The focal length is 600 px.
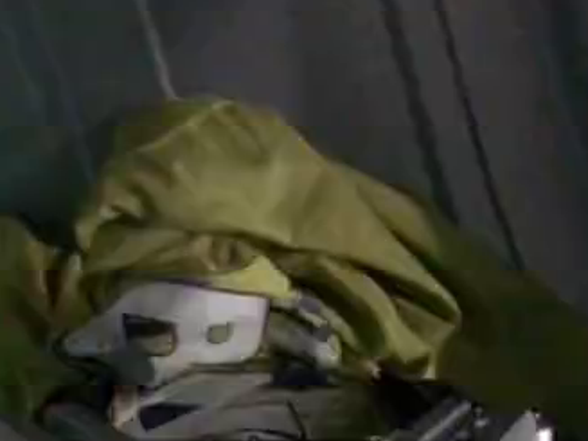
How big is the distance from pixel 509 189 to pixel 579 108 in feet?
0.114

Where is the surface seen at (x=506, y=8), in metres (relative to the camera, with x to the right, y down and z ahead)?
(0.070, -0.071, 0.207)

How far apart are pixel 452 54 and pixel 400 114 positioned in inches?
1.03

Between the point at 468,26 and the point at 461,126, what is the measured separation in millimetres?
34

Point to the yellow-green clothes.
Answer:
[249,220]

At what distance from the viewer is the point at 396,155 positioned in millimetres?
217

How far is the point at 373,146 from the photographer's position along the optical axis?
217 millimetres

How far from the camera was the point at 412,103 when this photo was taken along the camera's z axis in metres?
0.214

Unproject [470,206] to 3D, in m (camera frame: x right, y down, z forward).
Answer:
(0.061, -0.005, 0.220)

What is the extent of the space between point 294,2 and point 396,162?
0.219 ft

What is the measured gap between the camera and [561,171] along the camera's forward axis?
0.216 m

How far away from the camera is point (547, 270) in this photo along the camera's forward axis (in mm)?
221

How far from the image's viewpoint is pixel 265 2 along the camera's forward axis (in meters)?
0.207

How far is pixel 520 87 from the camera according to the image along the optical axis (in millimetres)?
212

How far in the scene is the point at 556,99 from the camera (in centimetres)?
21.2
